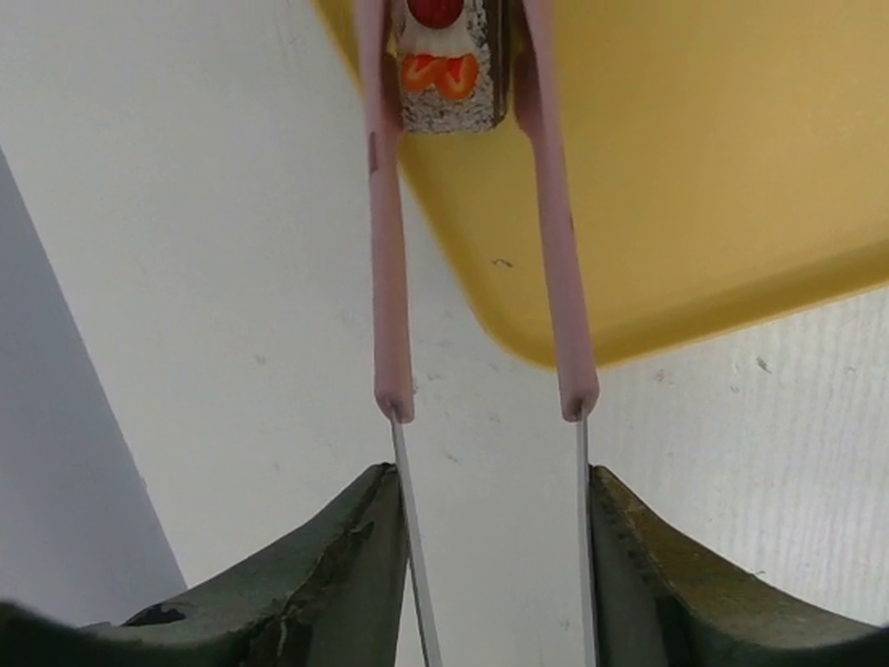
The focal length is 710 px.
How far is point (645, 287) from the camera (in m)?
0.237
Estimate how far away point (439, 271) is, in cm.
25.6
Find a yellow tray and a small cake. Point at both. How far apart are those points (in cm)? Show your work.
Yellow tray: at (825, 144), depth ~ 20.2 cm
Small cake: at (467, 93), depth ~ 17.2 cm
Gap in the image plane ~ 10.2 cm
Depth gap = 20.2 - 17.2 = 3.0 cm
Distance = sqrt(gap in the image plane**2 + depth gap**2) = sqrt(10.2**2 + 3.0**2) = 10.6 cm
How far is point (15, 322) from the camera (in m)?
0.321
